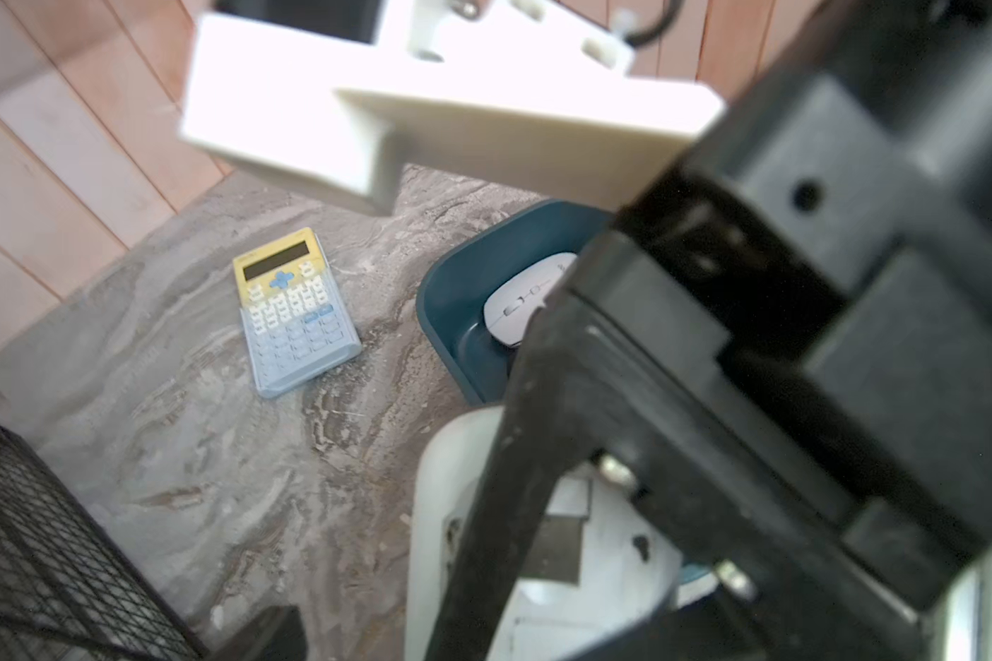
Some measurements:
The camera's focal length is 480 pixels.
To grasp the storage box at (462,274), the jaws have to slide left.
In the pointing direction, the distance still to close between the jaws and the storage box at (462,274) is 27.0 cm.
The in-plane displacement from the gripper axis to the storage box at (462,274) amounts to 4.2 cm to the left and 2.4 cm down.
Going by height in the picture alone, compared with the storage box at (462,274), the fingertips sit lower.
